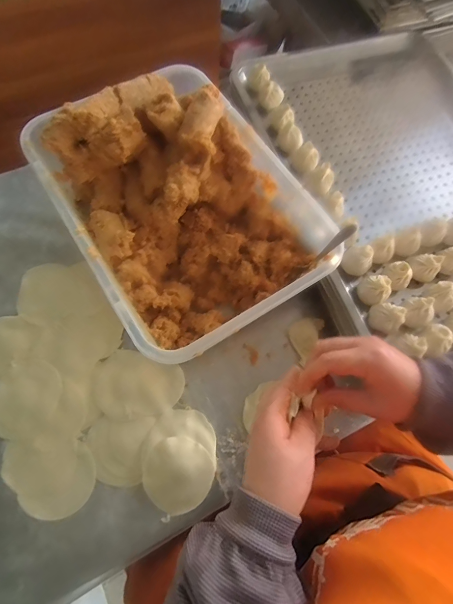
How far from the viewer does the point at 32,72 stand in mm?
816

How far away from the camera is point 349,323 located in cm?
43.0

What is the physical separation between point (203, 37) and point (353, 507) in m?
1.123

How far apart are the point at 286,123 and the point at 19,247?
45.1cm

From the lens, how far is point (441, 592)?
6.73 inches

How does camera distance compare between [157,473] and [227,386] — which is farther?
[227,386]

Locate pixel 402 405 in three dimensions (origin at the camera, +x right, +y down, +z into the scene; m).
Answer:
(0.153, 0.090, 0.289)

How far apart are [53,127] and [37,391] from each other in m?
0.337

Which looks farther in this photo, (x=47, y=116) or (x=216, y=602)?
(x=47, y=116)

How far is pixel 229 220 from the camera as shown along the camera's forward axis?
1.644 feet

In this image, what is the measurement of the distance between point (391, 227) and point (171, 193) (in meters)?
0.328

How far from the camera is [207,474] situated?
40.4 centimetres

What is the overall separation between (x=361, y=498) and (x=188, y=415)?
217 millimetres

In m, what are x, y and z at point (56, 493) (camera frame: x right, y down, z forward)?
(-0.202, 0.228, 0.395)

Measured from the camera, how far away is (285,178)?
43.8 centimetres

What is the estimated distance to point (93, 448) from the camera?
0.419 m

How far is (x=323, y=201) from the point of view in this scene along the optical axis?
0.494m

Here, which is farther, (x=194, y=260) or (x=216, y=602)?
(x=194, y=260)

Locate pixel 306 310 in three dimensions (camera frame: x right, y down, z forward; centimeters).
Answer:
(12.7, 1.4, 52.9)

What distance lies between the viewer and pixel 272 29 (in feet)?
4.969

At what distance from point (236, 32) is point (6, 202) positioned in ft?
4.926

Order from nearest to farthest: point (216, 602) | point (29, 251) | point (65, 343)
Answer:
point (216, 602)
point (65, 343)
point (29, 251)

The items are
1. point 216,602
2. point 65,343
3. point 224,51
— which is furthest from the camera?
point 224,51
